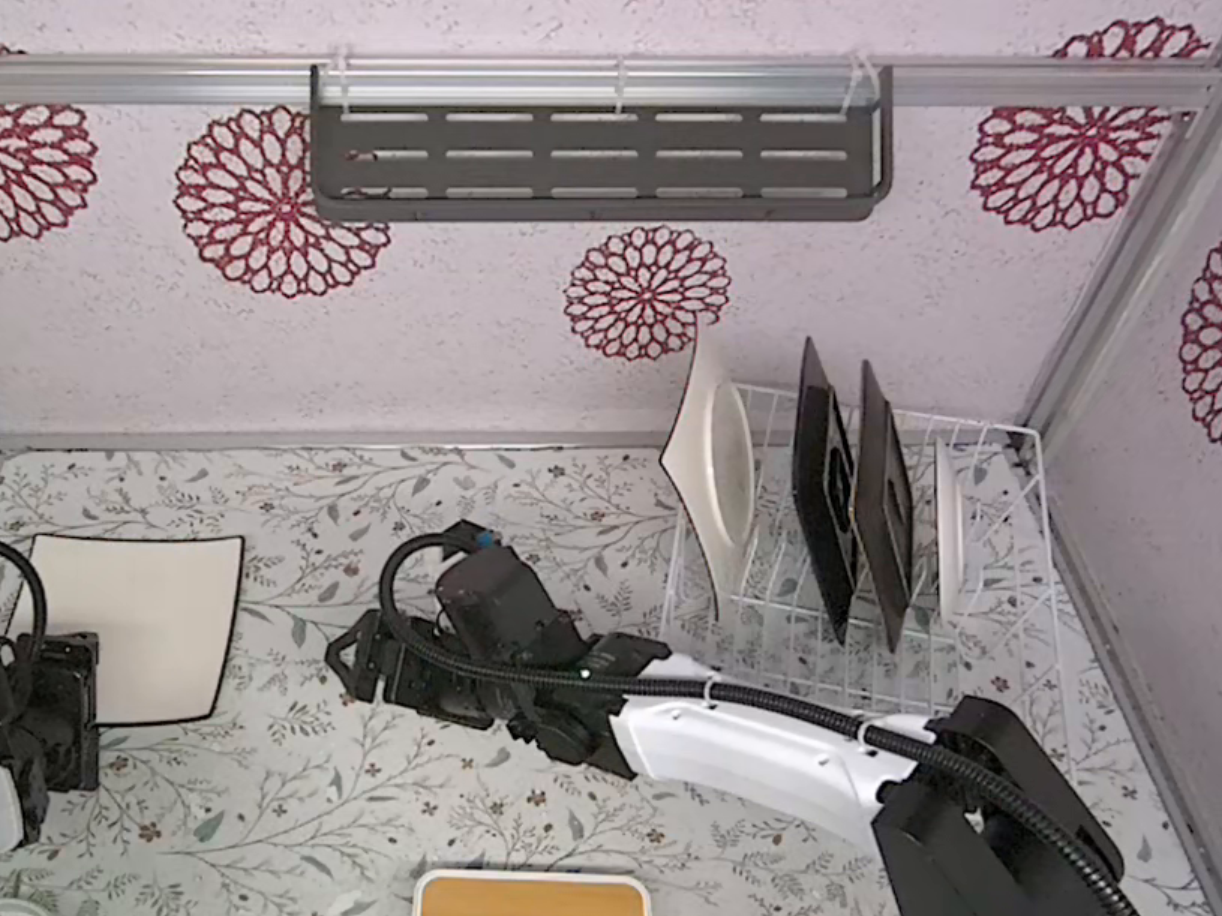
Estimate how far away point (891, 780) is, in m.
0.522
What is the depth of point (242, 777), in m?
0.983
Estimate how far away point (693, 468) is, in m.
0.951
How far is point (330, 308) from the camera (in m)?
1.150
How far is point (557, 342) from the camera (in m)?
1.192
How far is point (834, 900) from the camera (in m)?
0.913
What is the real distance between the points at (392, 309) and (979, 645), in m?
0.666
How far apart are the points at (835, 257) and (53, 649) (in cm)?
82.3
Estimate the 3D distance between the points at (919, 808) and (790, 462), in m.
0.469
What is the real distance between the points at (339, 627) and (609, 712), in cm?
47.4
